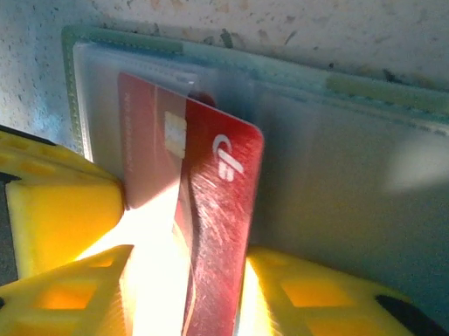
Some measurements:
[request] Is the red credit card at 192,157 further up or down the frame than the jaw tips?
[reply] up
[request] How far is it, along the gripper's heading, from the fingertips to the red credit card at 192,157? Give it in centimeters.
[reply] 0.8
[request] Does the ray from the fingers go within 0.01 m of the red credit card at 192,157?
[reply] no
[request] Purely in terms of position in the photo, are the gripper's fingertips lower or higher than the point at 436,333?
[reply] higher
